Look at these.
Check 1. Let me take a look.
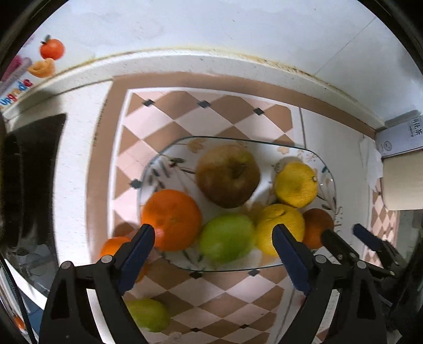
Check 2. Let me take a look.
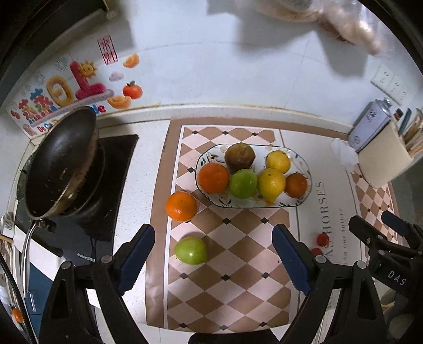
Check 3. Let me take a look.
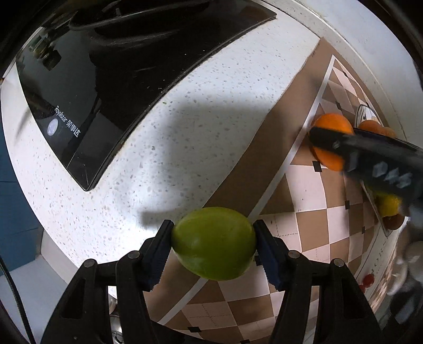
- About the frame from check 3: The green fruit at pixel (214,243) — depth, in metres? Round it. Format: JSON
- {"estimate_m": 0.09}
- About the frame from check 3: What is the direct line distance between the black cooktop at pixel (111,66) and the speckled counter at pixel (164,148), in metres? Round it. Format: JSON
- {"estimate_m": 0.12}
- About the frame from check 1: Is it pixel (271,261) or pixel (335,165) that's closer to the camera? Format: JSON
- {"estimate": "pixel (271,261)"}
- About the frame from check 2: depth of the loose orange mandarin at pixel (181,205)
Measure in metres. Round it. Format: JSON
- {"estimate_m": 0.30}
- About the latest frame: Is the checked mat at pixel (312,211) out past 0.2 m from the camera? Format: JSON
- {"estimate": false}
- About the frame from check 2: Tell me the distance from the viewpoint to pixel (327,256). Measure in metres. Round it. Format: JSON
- {"estimate_m": 0.28}
